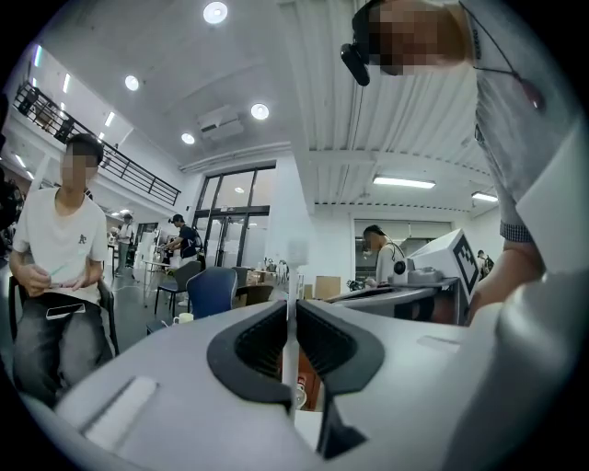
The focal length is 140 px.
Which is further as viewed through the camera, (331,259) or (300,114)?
(331,259)

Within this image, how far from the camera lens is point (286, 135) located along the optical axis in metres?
4.255

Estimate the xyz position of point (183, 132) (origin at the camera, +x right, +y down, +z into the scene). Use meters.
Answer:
(-4.133, -3.894, 3.848)

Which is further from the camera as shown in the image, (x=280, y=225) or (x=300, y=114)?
(x=280, y=225)

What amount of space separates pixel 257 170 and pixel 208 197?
235.7 cm

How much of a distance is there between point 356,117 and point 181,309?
11.967 feet

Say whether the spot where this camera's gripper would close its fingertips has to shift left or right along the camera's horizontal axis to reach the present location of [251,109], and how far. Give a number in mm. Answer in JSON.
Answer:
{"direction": "left", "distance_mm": 1123}

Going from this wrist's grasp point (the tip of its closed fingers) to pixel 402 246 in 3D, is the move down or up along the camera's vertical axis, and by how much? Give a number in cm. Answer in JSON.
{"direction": "down", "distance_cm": 34.5}

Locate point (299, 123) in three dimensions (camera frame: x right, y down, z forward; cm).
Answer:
(10.0, -121.6, 131.5)

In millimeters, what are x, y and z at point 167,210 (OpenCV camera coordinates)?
(-5144, -935, 4673)

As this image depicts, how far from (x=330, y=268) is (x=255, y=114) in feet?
16.058

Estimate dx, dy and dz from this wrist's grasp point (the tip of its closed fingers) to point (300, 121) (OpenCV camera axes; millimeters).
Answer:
(101, -1275, 1181)

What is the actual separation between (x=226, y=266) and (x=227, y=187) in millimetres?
3139

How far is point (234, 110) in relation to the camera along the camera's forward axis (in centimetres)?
335.3

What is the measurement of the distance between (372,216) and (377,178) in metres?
1.957

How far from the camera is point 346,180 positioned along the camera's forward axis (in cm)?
265.9

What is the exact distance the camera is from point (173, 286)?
4.818 ft

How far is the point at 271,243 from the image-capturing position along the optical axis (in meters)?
3.912

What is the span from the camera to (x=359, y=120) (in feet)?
4.478

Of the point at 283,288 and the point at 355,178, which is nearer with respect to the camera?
the point at 355,178

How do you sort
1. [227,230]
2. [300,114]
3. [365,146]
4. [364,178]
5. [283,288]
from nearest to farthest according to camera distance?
[300,114]
[365,146]
[364,178]
[283,288]
[227,230]

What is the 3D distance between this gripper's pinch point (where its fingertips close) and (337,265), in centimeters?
364.2

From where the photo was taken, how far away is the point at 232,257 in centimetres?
441.4

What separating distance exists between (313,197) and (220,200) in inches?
155.39

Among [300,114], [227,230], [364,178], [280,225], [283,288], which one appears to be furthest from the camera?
[227,230]

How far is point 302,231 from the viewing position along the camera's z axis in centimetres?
384.9

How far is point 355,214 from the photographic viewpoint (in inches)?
145.25
